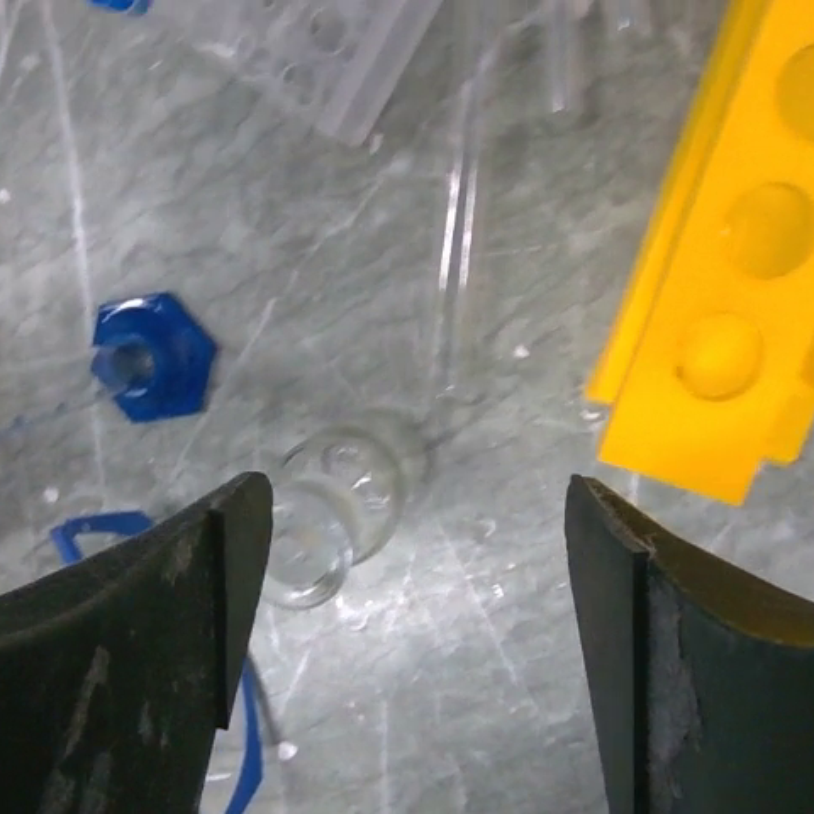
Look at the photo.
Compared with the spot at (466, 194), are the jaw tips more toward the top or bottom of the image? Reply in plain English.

The jaw tips are nearer the bottom of the image than the spot at (466, 194).

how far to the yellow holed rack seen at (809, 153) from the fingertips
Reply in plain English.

Looks like 11.8 cm.

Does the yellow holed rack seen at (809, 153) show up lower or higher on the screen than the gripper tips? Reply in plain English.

In the 2D image, the yellow holed rack seen at (809, 153) appears higher than the gripper tips.

